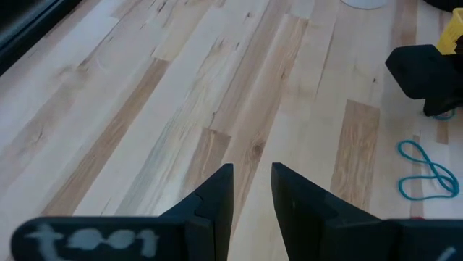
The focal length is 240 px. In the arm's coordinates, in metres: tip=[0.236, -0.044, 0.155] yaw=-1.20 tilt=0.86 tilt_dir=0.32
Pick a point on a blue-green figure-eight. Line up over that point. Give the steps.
Blue-green figure-eight: pixel (430, 164)
Where the gripper would land: (234, 225)
Offset right in the image ~ 0.243 m
Offset up in the image ~ 0.070 m
Image right, in the arm's axes = (cos(yaw), sin(yaw)) = (cos(-1.20), sin(-1.20)) = (0.362, -0.932)
Image up, in the arm's axes = (-sin(yaw), cos(yaw)) = (0.932, 0.362)
Move = offset right * image right + offset up * image up = 0.243 * (0.362, -0.932) + 0.070 * (0.932, 0.362) = (0.153, -0.201) m
Target = tip + move = (0.236, -0.044) + (0.153, -0.201) = (0.389, -0.245) m
Distance to move = sqrt(0.153**2 + (-0.201)**2) = 0.253 m
Lined up already (within 0.02 m)? 0.253 >= 0.02, so no
